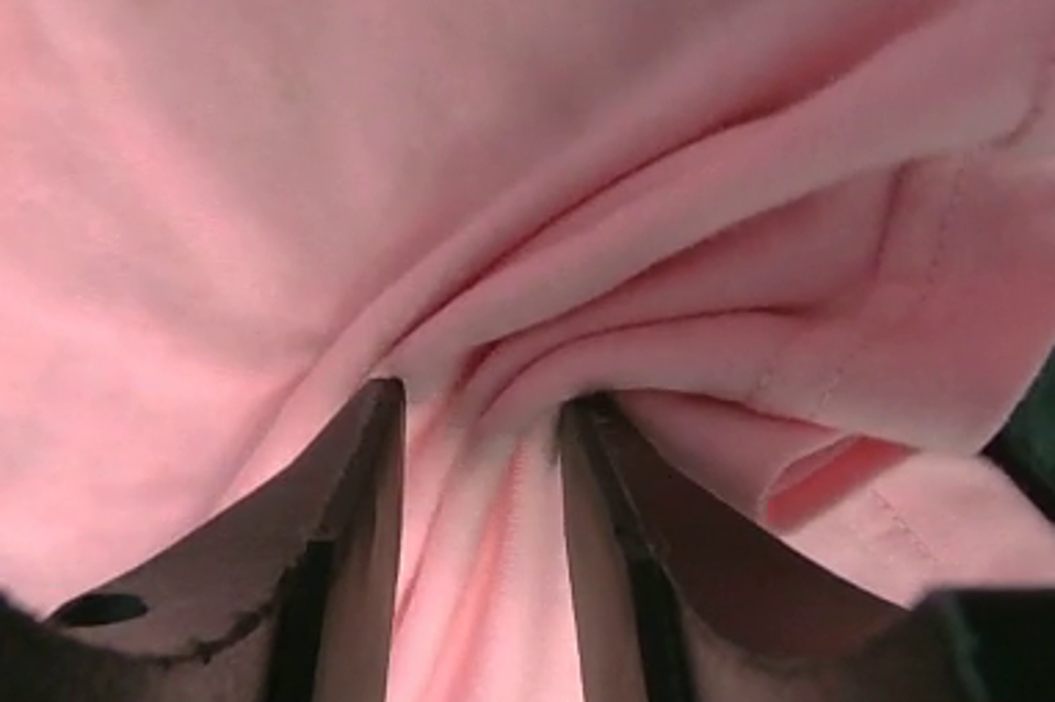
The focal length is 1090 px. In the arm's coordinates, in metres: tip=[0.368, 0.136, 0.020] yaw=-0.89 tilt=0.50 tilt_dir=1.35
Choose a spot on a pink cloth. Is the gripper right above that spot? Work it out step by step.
Pink cloth: at (164, 20)
Where the gripper would land: (483, 402)
Gap right in the image ≈ -0.047 m
Gap up in the image ≈ 0.048 m
Image right, in the arm's axes = (cos(yaw), sin(yaw)) = (cos(-0.89), sin(-0.89)) = (0.629, -0.777)
Image up, in the arm's axes = (-sin(yaw), cos(yaw)) = (0.777, 0.629)
Move = gap right * image right + gap up * image up = -0.047 * (0.629, -0.777) + 0.048 * (0.777, 0.629) = (0.008, 0.067) m
New position = tip + move = (0.368, 0.136) + (0.008, 0.067) = (0.376, 0.203) m
Length of the move = sqrt(0.008^2 + 0.067^2) = 0.067 m
Lined up (within 0.02 m)? 0.067 >= 0.02, so no
